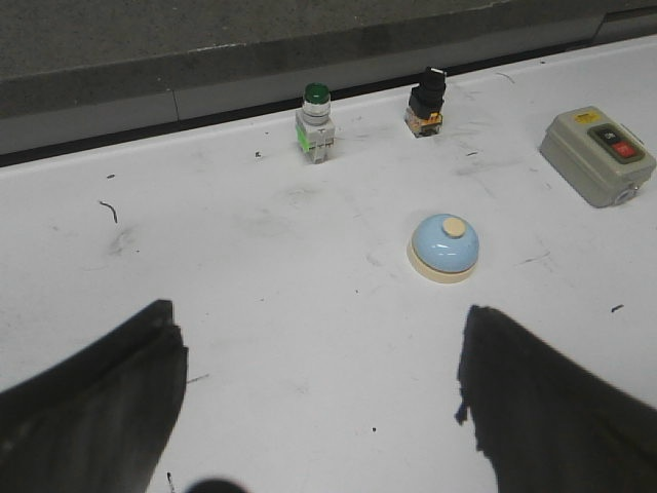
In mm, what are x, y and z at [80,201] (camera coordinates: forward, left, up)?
(474, 232, 20)

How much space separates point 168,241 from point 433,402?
0.860 ft

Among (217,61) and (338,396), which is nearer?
(338,396)

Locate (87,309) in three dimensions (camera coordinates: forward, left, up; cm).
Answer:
(40.6, 19.3, -6.9)

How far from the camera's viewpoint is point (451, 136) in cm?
57.2

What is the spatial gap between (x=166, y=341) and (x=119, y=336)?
0.037ft

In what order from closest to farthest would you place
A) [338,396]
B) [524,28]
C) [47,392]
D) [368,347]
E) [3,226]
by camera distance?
[47,392]
[338,396]
[368,347]
[3,226]
[524,28]

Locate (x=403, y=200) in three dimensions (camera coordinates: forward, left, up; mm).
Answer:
(506, -75, 23)

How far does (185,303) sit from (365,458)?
18.5 centimetres

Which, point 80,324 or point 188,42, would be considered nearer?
point 80,324

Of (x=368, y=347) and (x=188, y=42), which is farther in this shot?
(x=188, y=42)

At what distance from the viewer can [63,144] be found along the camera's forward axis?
512 millimetres

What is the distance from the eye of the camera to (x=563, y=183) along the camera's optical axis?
0.537 metres

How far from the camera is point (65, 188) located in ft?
1.582

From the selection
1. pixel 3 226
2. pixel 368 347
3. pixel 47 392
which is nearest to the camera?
pixel 47 392

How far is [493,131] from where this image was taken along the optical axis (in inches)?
22.92

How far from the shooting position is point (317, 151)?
515mm

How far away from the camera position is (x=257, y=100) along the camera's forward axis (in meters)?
0.565

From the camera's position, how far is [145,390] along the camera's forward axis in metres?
0.091

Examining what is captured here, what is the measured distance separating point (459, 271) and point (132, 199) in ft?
1.016

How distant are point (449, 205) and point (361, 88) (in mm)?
197

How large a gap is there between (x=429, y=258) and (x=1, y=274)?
0.358m

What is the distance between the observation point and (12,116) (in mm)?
459
